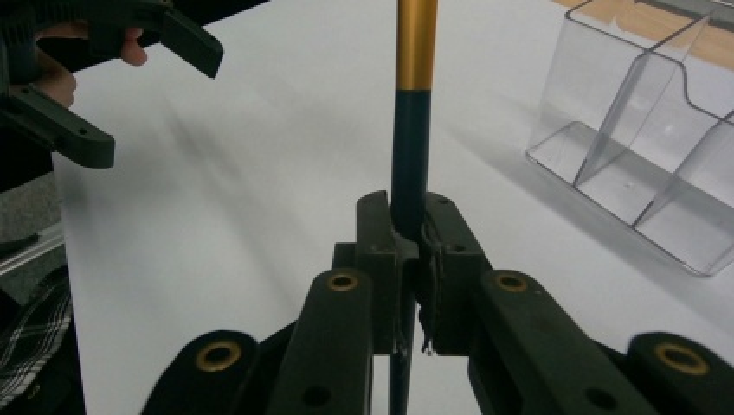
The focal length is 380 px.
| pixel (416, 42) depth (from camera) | 7.5 centimetres. |
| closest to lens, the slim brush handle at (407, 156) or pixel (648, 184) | The slim brush handle at (407, 156). |
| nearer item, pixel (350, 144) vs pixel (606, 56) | Pixel (606, 56). |
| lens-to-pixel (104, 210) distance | 28.7 centimetres. |
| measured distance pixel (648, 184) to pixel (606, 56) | 7.2 centimetres. |
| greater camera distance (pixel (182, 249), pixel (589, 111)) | Pixel (182, 249). |
